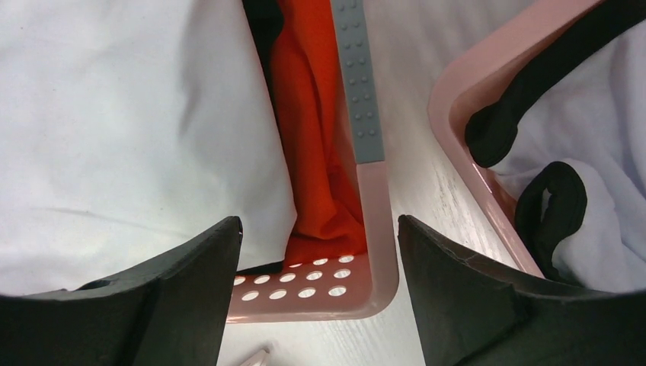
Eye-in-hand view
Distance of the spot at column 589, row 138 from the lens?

~17.6 centimeters

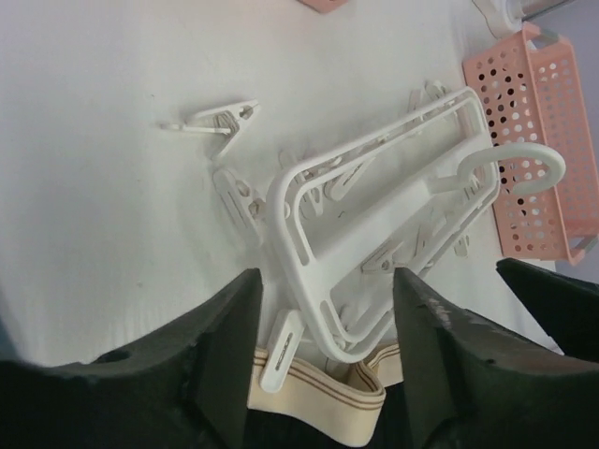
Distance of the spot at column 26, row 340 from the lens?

~19.3 centimeters

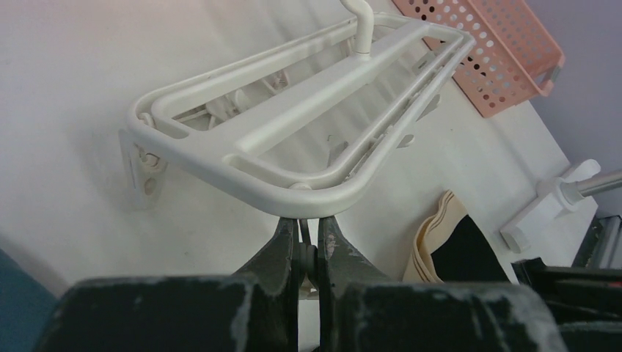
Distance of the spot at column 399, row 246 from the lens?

~30.4 centimeters

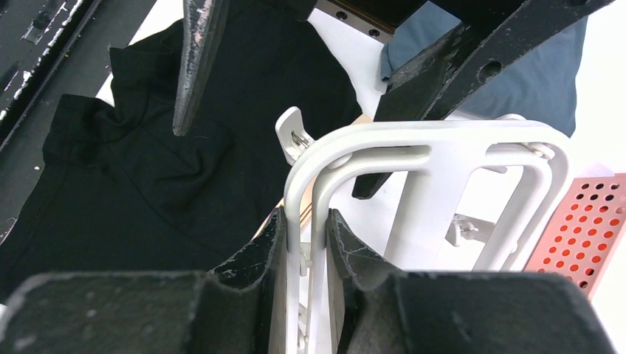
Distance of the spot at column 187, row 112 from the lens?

~12.7 centimeters

